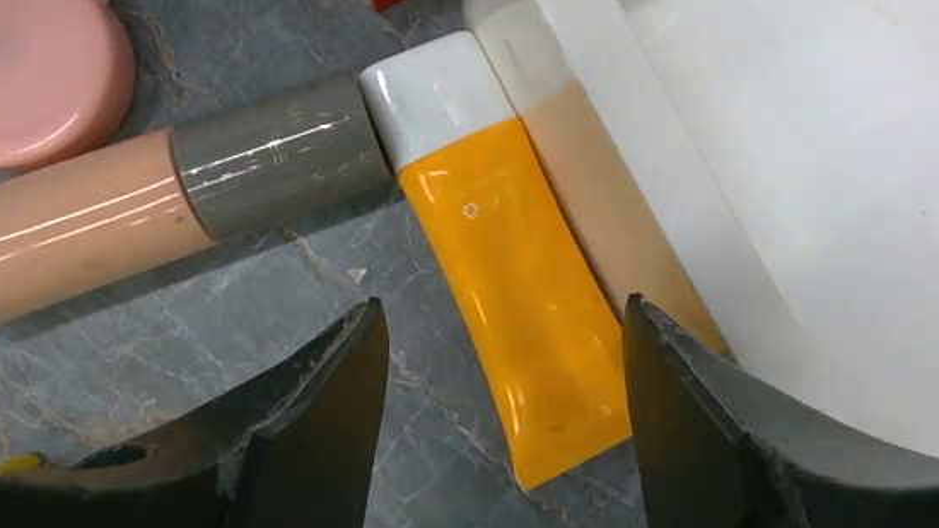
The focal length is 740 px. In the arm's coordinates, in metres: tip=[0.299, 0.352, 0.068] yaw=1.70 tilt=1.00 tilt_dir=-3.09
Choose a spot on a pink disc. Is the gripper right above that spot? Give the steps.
Pink disc: pixel (5, 38)
Where the gripper would land: (489, 316)
Offset right in the image ~ -0.120 m
Offset up in the image ~ 0.068 m
Image right, in the arm's axes = (cos(yaw), sin(yaw)) = (cos(1.70), sin(1.70)) = (-0.129, 0.992)
Image up, in the arm's axes = (-sin(yaw), cos(yaw)) = (-0.992, -0.129)
Move = offset right * image right + offset up * image up = -0.120 * (-0.129, 0.992) + 0.068 * (-0.992, -0.129) = (-0.052, -0.128) m
New position = tip + move = (0.299, 0.352) + (-0.052, -0.128) = (0.247, 0.224) m
Distance to move = sqrt((-0.052)**2 + (-0.128)**2) = 0.138 m
Lined up (within 0.02 m)? 0.138 >= 0.02, so no
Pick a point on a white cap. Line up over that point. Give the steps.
White cap: pixel (432, 89)
Where the gripper would land: (489, 316)
Offset right in the image ~ -0.015 m
Offset up in the image ~ 0.056 m
Image right, in the arm's axes = (cos(yaw), sin(yaw)) = (cos(1.70), sin(1.70)) = (-0.129, 0.992)
Image up, in the arm's axes = (-sin(yaw), cos(yaw)) = (-0.992, -0.129)
Move = offset right * image right + offset up * image up = -0.015 * (-0.129, 0.992) + 0.056 * (-0.992, -0.129) = (-0.054, -0.022) m
New position = tip + move = (0.299, 0.352) + (-0.054, -0.022) = (0.245, 0.330) m
Distance to move = sqrt((-0.054)**2 + (-0.022)**2) = 0.058 m
Lined up before the move (within 0.02 m)? 0.058 >= 0.02, so no
